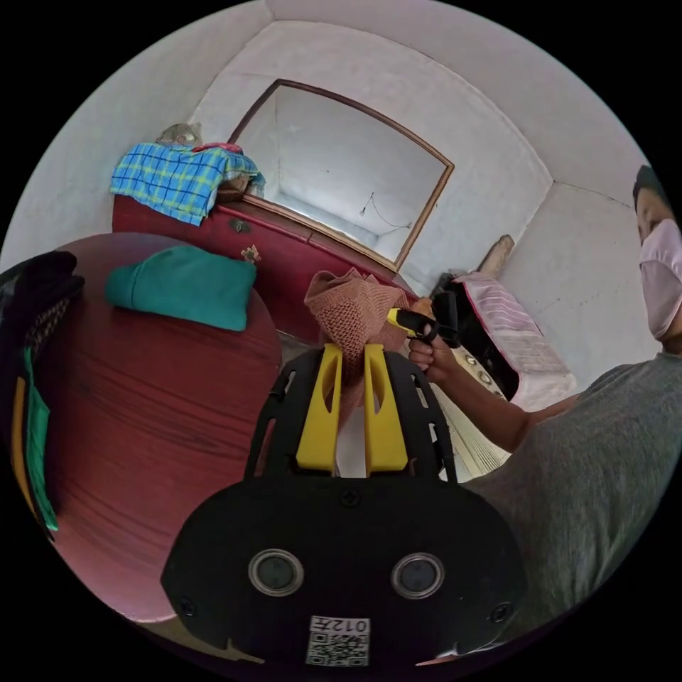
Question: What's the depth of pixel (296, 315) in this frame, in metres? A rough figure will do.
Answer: 1.27m

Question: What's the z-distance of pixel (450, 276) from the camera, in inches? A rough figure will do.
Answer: 68in

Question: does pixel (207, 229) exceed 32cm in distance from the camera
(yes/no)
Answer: yes

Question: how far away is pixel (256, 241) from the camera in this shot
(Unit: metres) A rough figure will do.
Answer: 0.90m

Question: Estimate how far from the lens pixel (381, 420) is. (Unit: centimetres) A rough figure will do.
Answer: 8cm

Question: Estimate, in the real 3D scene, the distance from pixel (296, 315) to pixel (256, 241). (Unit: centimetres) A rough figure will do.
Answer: 52cm

